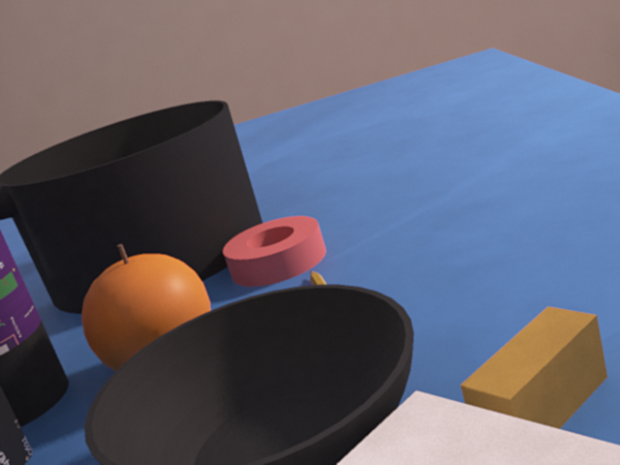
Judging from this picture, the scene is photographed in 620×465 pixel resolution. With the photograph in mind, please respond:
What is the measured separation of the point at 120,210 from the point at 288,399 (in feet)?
0.652

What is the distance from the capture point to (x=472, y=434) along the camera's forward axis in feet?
0.743

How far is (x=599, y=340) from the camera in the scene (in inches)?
11.30

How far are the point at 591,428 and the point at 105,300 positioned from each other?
22.7 centimetres

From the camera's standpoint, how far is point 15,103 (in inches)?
121.70

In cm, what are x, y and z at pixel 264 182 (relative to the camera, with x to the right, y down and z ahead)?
(-4.1, -4.5, 69.3)

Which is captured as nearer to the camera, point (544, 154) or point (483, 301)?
point (483, 301)

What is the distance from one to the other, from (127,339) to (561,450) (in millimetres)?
224

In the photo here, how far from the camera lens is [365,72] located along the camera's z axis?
114.64 inches

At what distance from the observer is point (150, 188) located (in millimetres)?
479

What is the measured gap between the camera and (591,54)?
2810 mm

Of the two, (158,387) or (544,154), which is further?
(544,154)

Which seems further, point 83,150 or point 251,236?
point 83,150

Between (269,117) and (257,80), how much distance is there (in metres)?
2.045

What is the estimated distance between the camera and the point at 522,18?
278.7 cm

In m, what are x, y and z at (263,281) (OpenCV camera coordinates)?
(-0.029, 0.030, 0.471)

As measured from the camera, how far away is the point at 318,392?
0.332 metres
